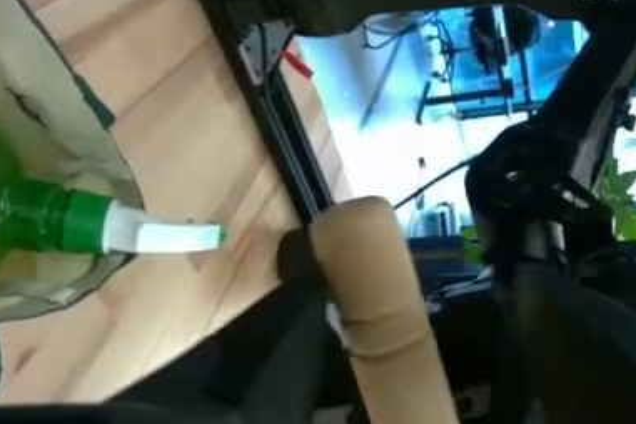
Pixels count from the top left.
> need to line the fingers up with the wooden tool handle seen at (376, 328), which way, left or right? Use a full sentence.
With respect to the fingers, the wooden tool handle seen at (376, 328) is located on the left.
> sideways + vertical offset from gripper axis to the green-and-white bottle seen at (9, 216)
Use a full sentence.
Aligning the claw with the green-and-white bottle seen at (9, 216) in the gripper frame takes 0.182 metres to the left and 0.038 metres down.
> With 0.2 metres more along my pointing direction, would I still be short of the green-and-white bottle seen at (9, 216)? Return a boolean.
False
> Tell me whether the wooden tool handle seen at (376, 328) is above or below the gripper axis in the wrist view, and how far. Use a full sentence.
According to the wrist camera, the wooden tool handle seen at (376, 328) sits relative to the claw's center line at 0.003 metres down.
